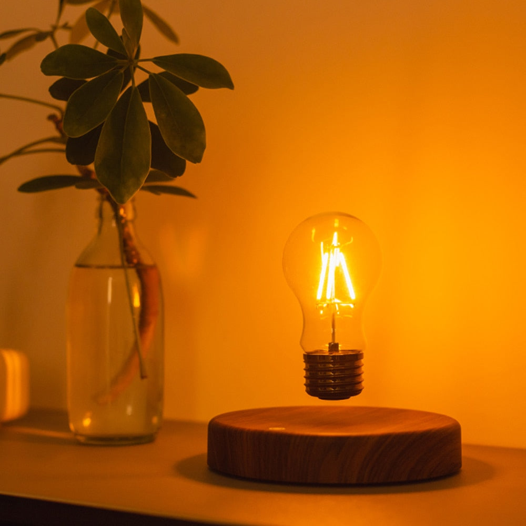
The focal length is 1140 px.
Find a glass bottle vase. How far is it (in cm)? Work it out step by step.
Position in the image: (114, 335)
Opposite edges: (108, 196), (114, 442)
Size in the image = sqrt((114 - 108)^2 + (442 - 196)^2) = 246 px
Physical size: about 17.8 cm
Depth = focal length * physical size / size in the image = 1140 * 17.8 / 246 = 82.5 cm
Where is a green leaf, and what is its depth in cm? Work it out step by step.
Position in the image: (124, 148)
Opposite edges: (118, 202), (131, 87)
Size in the image = sqrt((131 - 118)^2 + (202 - 87)^2) = 116 px
Physical size: about 7.3 cm
Depth = focal length * physical size / size in the image = 1140 * 7.3 / 116 = 71.7 cm
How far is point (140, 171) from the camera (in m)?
0.711
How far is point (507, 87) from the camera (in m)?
0.808
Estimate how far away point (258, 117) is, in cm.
90.4
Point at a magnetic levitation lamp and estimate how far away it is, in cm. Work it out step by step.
Position in the image: (334, 374)
Opposite edges: (330, 212), (336, 482)
Size in the image = sqrt((336 - 330)^2 + (482 - 212)^2) = 270 px
Physical size: about 17.1 cm
Depth = focal length * physical size / size in the image = 1140 * 17.1 / 270 = 72.2 cm
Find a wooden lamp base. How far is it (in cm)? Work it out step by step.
Position in the image: (334, 444)
Opposite edges: (210, 444), (460, 446)
Size in the image = sqrt((460 - 210)^2 + (446 - 444)^2) = 250 px
Physical size: about 14.9 cm
Depth = focal length * physical size / size in the image = 1140 * 14.9 / 250 = 67.9 cm
